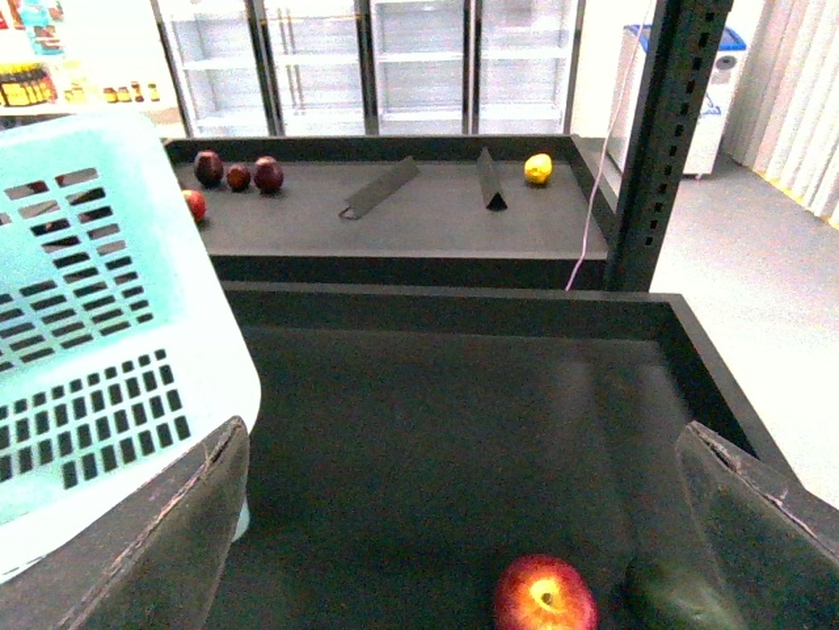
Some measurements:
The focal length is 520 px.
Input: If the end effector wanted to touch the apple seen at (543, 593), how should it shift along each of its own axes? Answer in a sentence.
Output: It's 0.088 m to the right, 0.316 m down and 0.168 m forward in the gripper's frame.
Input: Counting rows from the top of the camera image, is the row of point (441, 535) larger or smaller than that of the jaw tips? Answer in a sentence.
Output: The row number is larger for point (441, 535).
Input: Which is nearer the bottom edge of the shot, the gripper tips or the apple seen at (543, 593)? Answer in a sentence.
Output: The apple seen at (543, 593) is closer to the bottom edge than the gripper tips.
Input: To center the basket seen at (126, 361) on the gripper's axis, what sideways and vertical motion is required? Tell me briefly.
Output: Move 0.260 m to the left and 0.182 m down.
